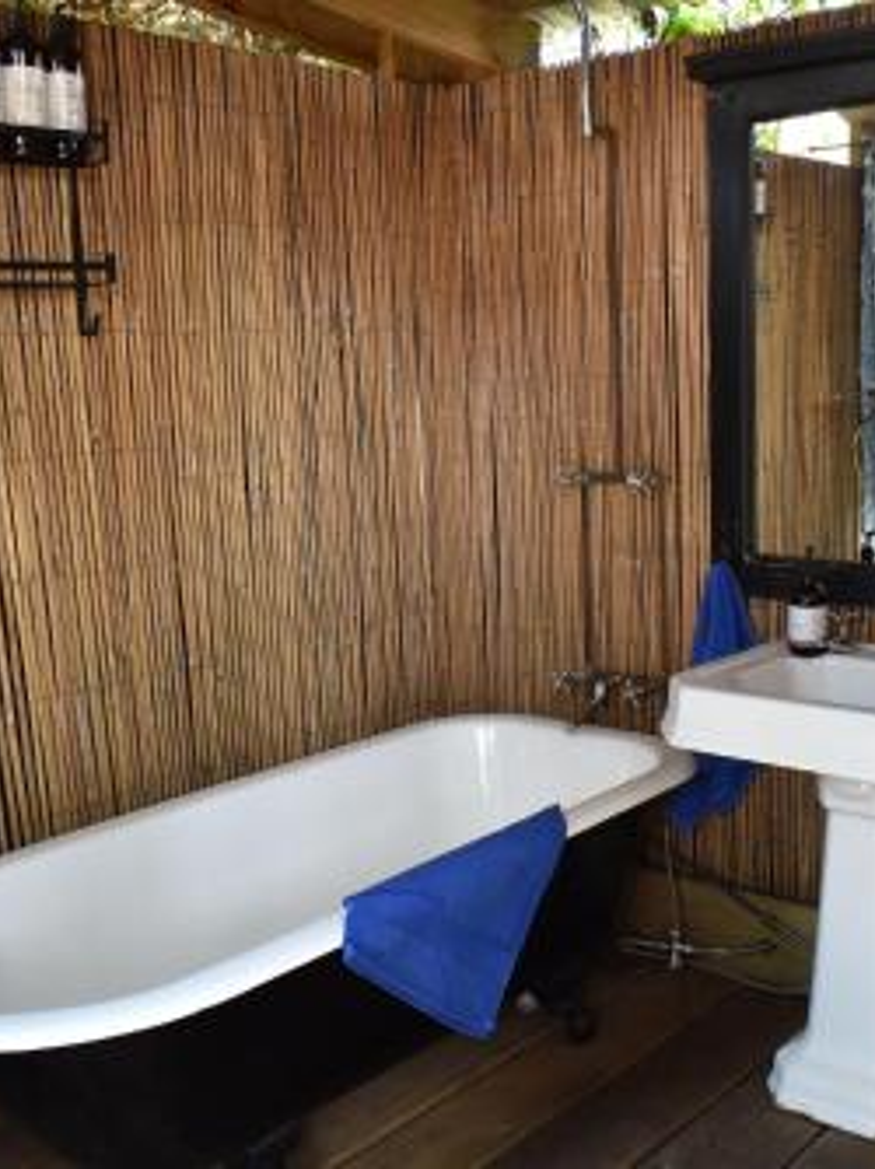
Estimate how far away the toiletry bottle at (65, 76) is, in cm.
261.9
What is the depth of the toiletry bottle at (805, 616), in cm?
290.8
